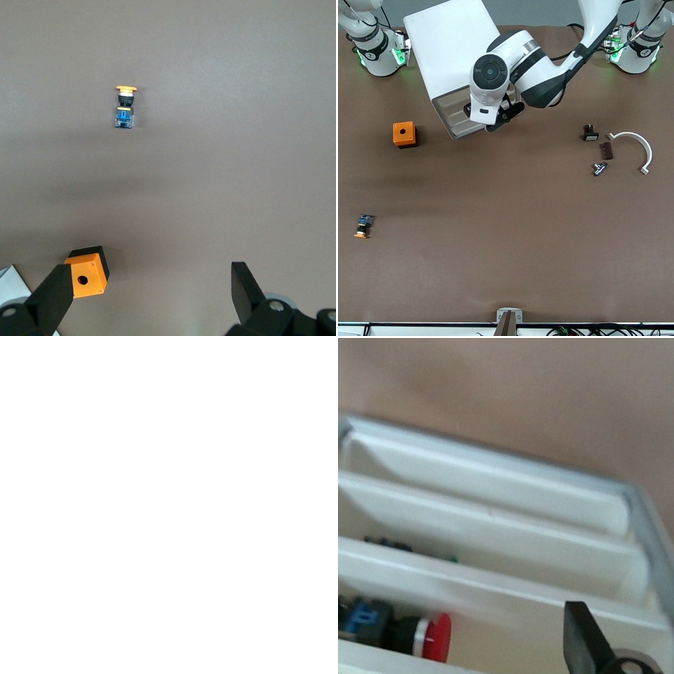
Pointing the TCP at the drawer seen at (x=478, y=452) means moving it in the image up.
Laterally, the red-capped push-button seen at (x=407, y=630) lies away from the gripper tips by 2.9 centimeters left.
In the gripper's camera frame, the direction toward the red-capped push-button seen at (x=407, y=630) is down.
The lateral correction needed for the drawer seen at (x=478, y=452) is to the right.
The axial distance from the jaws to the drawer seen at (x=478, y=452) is 19.9 centimeters.
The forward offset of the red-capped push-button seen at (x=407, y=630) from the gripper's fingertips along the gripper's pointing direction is 8.1 centimeters.
